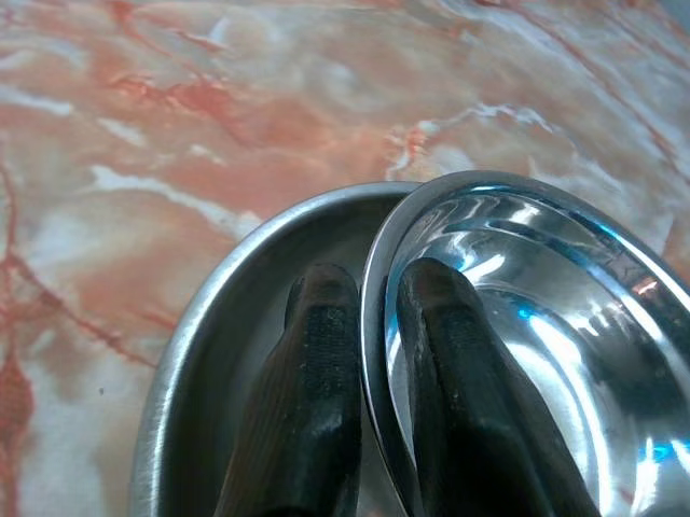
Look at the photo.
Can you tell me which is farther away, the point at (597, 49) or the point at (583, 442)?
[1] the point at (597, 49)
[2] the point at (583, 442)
1
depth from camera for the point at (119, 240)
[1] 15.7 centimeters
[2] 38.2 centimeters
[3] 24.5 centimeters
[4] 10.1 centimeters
1
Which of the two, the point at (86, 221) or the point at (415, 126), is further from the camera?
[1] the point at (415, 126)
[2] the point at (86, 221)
1
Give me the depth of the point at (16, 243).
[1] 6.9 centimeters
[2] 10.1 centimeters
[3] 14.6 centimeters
3
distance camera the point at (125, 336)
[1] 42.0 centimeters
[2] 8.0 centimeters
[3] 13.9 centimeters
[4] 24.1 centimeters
3
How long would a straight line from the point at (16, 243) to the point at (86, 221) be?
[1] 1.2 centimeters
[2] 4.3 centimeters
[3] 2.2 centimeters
3
